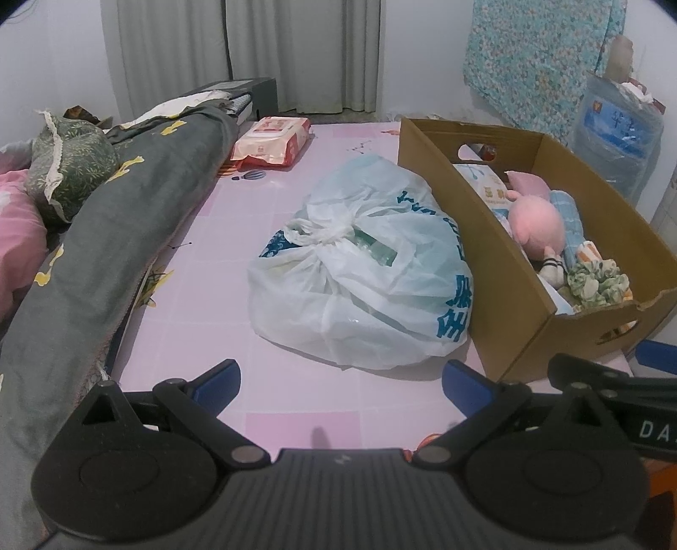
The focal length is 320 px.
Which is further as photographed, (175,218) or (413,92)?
(413,92)

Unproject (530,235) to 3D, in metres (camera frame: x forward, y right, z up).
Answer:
(0.304, 0.212, 0.059)

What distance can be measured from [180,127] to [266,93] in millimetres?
1399

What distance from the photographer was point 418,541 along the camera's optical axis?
0.109 ft

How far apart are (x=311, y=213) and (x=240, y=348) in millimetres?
143

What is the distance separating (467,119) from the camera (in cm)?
177.3

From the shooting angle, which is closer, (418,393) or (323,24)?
(418,393)

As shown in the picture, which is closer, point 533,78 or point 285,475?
point 285,475

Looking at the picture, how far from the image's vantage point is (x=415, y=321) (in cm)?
22.1

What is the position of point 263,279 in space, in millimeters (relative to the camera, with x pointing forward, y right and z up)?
(269, -69, 7)

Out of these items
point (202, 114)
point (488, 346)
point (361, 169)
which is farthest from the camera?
point (202, 114)

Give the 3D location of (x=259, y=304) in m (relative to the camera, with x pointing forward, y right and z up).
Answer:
(0.273, -0.073, -0.015)

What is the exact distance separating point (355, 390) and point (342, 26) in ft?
7.82

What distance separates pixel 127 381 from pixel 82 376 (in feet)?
0.16

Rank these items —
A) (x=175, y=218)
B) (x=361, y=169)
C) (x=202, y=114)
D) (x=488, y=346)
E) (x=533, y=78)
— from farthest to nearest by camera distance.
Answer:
1. (x=533, y=78)
2. (x=202, y=114)
3. (x=175, y=218)
4. (x=361, y=169)
5. (x=488, y=346)

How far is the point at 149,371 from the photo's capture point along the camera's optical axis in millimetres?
252

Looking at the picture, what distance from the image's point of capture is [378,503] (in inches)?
1.64

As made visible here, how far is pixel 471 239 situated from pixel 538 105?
51.40 inches

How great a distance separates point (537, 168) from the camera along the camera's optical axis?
0.45 m

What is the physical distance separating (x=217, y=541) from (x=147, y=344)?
11.80 inches

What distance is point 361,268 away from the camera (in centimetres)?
23.0

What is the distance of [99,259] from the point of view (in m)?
0.27

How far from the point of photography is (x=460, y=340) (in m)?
0.23
